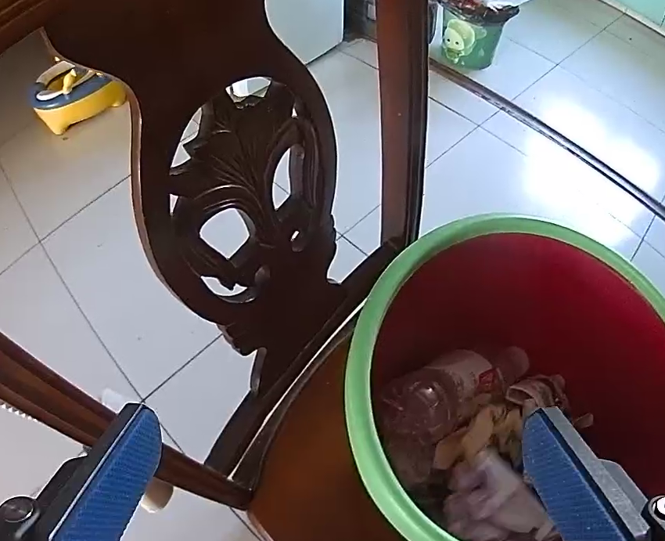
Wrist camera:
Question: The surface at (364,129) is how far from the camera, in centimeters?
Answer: About 133.6cm.

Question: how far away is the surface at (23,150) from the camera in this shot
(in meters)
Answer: About 1.342m.

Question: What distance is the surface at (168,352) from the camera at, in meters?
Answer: About 0.985m.

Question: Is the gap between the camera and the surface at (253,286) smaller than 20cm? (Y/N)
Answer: N.

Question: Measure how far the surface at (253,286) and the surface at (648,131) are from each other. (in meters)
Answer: About 1.617m.

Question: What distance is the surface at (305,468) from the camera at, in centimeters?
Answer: About 46.2cm.

